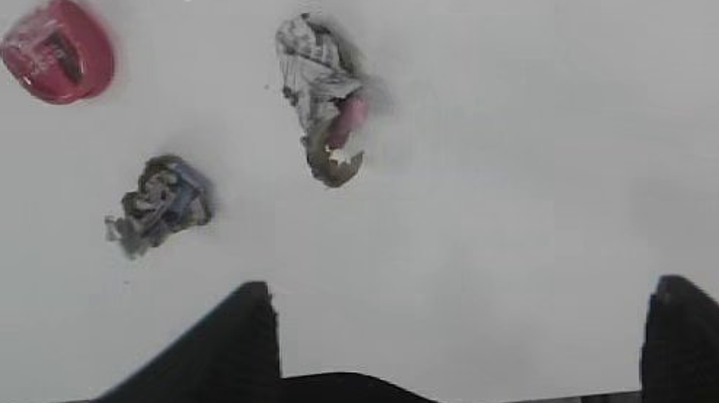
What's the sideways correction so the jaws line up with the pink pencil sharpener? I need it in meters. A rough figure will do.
left: 0.16m
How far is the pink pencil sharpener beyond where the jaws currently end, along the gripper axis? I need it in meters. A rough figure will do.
roughly 0.19m
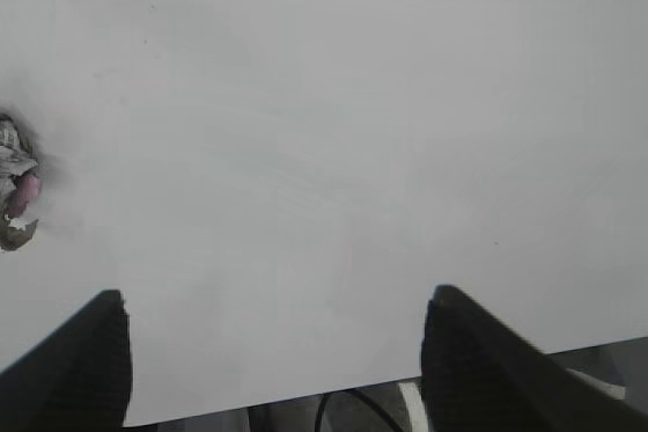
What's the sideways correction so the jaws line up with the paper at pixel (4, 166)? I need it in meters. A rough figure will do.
left: 0.13m
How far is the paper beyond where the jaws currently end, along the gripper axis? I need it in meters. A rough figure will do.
roughly 0.16m
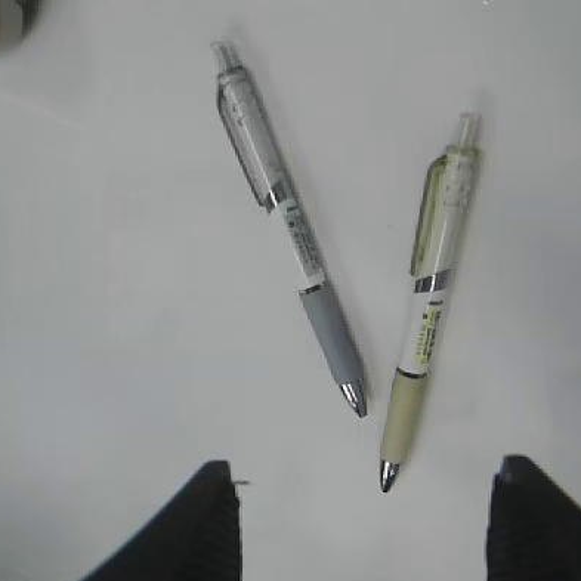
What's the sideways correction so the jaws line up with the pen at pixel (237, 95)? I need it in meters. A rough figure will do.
left: 0.04m
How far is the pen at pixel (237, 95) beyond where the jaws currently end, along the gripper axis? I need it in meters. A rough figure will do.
roughly 0.17m
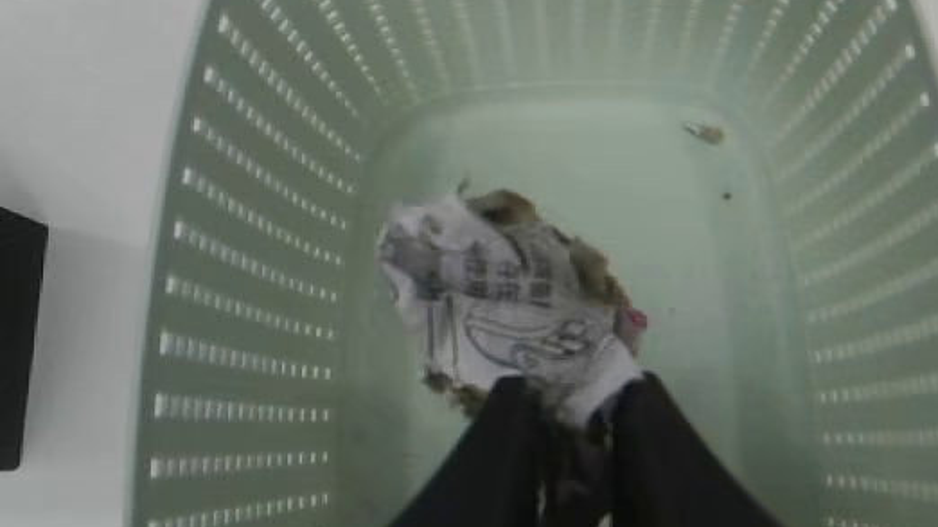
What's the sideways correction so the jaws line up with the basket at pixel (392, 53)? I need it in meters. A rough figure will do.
left: 0.05m
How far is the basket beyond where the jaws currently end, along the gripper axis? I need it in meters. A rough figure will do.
roughly 0.14m
